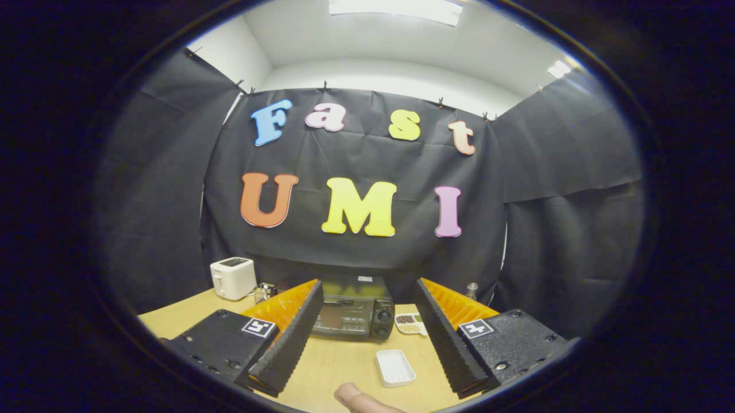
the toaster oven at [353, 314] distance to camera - 43.2 cm
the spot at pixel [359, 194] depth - 90.9 cm
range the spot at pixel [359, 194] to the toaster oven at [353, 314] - 63.5 cm
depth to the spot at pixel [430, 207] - 92.6 cm
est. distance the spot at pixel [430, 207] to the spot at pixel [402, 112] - 69.9 cm
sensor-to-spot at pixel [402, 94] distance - 102.5 cm
